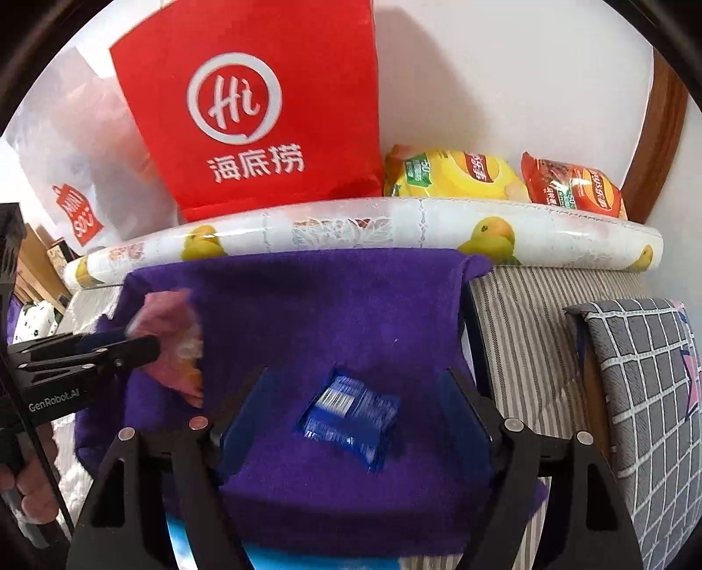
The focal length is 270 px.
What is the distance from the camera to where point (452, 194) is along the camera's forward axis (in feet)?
0.786

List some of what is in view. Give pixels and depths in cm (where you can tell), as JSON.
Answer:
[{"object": "striped bed cover", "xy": [539, 350], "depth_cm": 18.7}, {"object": "grey checked cushion", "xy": [650, 394]}, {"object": "white wall", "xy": [504, 78]}]

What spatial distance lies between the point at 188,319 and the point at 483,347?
206mm

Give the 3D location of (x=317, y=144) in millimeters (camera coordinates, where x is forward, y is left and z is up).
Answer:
(193, 32, 124)

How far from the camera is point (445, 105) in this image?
256mm

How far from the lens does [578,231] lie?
0.186 metres

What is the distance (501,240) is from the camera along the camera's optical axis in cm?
19.3

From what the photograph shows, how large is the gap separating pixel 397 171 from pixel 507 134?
18.6 centimetres

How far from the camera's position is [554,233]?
0.188 meters

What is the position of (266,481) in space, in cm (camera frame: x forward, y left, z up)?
(14.2, 5.9, -12.0)

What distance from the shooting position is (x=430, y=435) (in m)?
0.151

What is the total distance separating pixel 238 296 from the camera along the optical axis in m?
0.224

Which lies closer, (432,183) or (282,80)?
(282,80)

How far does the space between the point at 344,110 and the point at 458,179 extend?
13.7 cm

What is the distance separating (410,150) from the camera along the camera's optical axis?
266mm

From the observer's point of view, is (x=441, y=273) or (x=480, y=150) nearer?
(x=441, y=273)

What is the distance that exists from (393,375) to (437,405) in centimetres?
3.7
